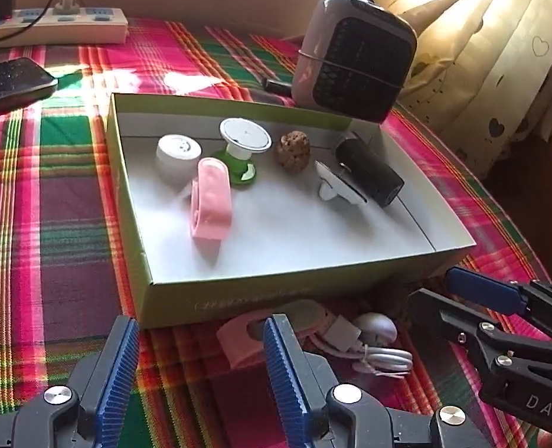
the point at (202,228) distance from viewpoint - 18cm
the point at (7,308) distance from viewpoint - 12cm
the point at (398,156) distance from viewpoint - 31cm
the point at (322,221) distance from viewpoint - 25cm
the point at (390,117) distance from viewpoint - 48cm
